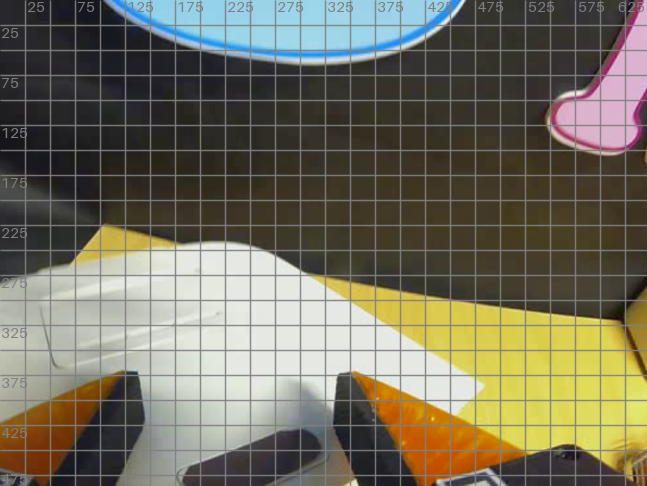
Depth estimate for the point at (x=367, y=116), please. 332 millimeters
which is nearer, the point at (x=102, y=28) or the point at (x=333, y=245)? the point at (x=102, y=28)
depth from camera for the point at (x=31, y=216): 465 millimeters
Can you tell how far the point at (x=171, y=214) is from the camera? 453 millimeters
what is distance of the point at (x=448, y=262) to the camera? 512 millimeters
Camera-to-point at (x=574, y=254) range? 493 millimeters
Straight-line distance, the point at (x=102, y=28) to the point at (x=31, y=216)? 348 millimeters
